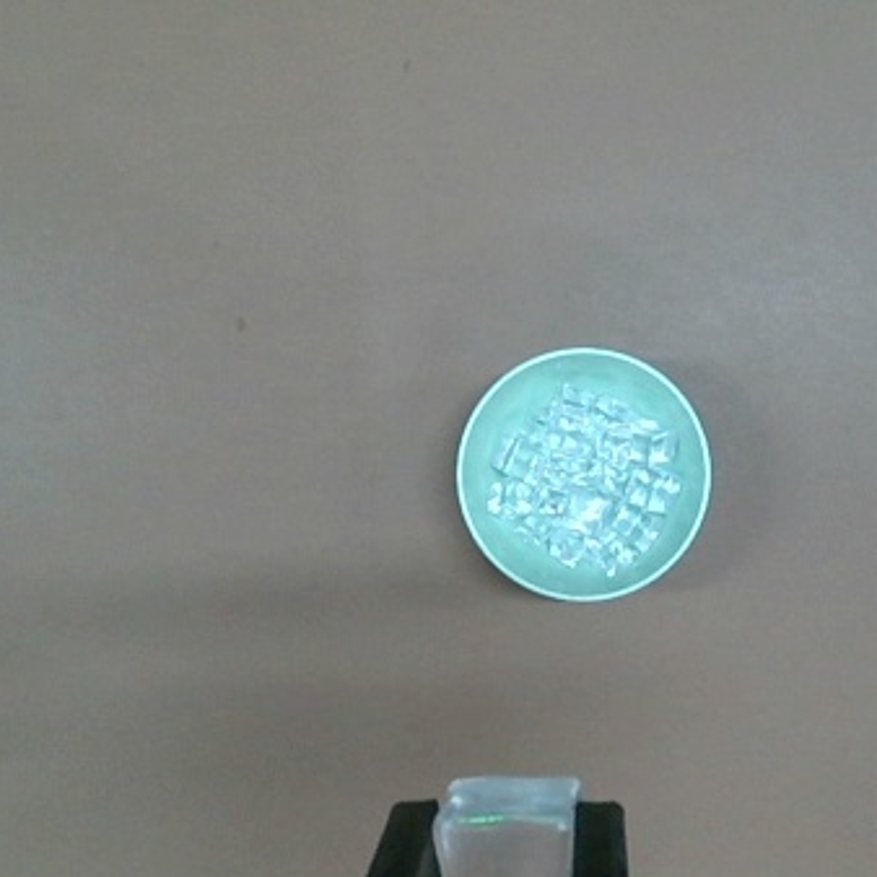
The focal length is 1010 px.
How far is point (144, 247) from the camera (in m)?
0.583
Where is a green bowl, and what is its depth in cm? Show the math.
Pixel: (522, 395)
Opposite edges: (457, 474), (709, 474)
Apparent span = 709 - 457 = 252 px
Physical span ~ 13.6 cm
Distance from the camera = focal length * physical span / apparent span = 1010 * 13.6 / 252 = 54.5 cm
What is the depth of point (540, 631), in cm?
59.4
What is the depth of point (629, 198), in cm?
57.5
